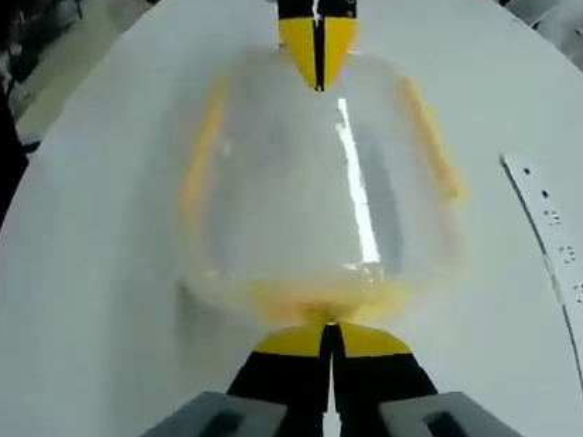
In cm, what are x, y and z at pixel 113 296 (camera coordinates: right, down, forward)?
(-13.6, 6.1, 19.3)

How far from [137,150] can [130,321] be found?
170 mm

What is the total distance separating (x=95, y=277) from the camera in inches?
7.86

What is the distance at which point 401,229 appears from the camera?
0.22 meters

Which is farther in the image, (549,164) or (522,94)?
(522,94)

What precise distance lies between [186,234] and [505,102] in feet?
1.44

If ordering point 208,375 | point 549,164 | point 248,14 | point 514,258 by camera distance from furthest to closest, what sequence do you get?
point 248,14 → point 549,164 → point 514,258 → point 208,375

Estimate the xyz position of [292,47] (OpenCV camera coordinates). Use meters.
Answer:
(-0.002, -0.104, 0.161)

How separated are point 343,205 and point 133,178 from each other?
0.632 ft

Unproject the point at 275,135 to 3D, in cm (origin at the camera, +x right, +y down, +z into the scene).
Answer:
(-1.6, -7.9, 27.8)

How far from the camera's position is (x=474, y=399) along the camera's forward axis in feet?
0.48

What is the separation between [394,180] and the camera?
0.813ft

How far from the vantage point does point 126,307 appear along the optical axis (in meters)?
0.19

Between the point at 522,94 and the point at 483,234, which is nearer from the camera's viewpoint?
the point at 483,234

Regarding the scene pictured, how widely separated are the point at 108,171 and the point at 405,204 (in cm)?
28.2

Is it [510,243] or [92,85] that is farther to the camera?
[92,85]

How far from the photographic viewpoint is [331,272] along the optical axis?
0.20 meters

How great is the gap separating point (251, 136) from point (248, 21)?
0.31 metres

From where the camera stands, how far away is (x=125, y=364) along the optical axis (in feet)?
0.55

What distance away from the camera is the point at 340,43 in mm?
158

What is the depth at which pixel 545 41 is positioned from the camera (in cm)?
56.9

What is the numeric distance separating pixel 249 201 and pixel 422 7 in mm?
678

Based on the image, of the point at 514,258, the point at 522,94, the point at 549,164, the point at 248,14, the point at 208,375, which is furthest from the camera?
the point at 248,14
